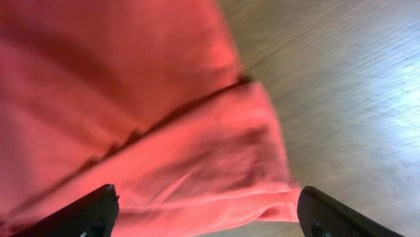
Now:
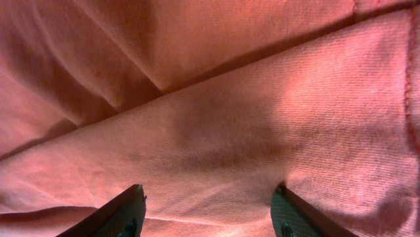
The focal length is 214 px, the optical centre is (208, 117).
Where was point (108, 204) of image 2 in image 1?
on the gripper
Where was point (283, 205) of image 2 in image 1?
on the gripper
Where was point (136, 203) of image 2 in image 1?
on the gripper
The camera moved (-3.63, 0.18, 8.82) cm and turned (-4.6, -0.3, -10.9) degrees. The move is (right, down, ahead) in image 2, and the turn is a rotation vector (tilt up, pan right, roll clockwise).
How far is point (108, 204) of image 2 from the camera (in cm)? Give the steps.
Same point in image 1: it moves with the camera, so can't triangulate
Depth by eye ≈ 7.2 cm
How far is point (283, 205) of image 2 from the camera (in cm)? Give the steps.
Same point in image 1: it moves with the camera, so can't triangulate
Depth by eye ≈ 8.2 cm
